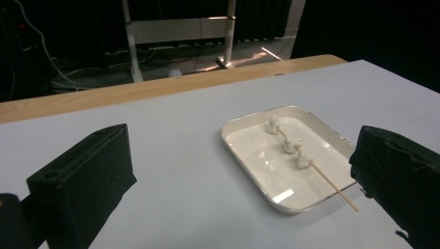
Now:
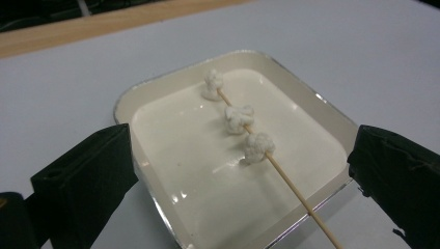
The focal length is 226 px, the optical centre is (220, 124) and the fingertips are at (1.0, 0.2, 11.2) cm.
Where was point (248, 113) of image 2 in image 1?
[299, 140]
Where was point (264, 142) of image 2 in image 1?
[309, 155]
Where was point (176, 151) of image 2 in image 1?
[256, 159]
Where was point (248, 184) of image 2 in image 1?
[300, 180]
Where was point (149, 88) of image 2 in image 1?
[237, 122]
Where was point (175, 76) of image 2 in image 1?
[251, 117]
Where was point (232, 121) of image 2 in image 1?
[290, 144]
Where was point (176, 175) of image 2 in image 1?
[258, 171]
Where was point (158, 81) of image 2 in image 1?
[242, 119]
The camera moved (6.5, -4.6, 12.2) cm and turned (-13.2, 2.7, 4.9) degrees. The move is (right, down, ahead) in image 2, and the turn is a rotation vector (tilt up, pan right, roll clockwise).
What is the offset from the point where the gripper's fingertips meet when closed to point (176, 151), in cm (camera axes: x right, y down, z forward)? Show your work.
Match in image 1: (256, 159)
Lens distortion: small
Without the rotation = (256, 159) rotated by (13.2, -2.7, -4.9) degrees = (245, 104)
Shift in x = 245 - 176 = 69 px
Pixels from centre = 245 - 220 = 25 px
Depth = (focal length · move right - pixels from centre · move ahead) / shift = (226 · 6.5 - 25 · 12.2) / 69 = (1469 - 305) / 69 = 1164 / 69 = 16.9 cm
Right of the camera = (x - centre x) · depth / focal length = (176 - 220) · 16.9 / 226 = -3.3 cm
Down from the camera = (y - centre y) · depth / focal length = (151 - 124) · 16.9 / 226 = 2.0 cm
Offset = (right, down, depth) - fingertips = (-3.3, 2.0, 16.9) - (1.0, 0.2, 11.2) = (-4.3, 1.8, 5.7) cm
Between the fingers? no
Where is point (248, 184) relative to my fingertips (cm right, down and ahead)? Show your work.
Match in image 1: (300, 180)
Lens distortion: small
Without the rotation = (300, 180) rotated by (13.2, -2.7, -4.9) degrees = (288, 120)
Shift in y = 120 - 184 = -64 px
Pixels from centre = 120 - 124 = -4 px
Depth = (focal length · move down - pixels from centre · move ahead) / shift = (226 · (-4.6) - (-4) · 12.2) / (-64) = (-1039.6 - (-48.8)) / (-64) = -990.8 / (-64) = 15.5 cm
Right of the camera = (x - centre x) · depth / focal length = (248 - 220) · 15.5 / 226 = 1.9 cm
Down from the camera = (y - centre y) · depth / focal length = (184 - 124) · 15.5 / 226 = 4.1 cm
Offset = (right, down, depth) - fingertips = (1.9, 4.1, 15.5) - (1.0, 0.2, 11.2) = (0.9, 3.9, 4.3) cm
Between the fingers? no
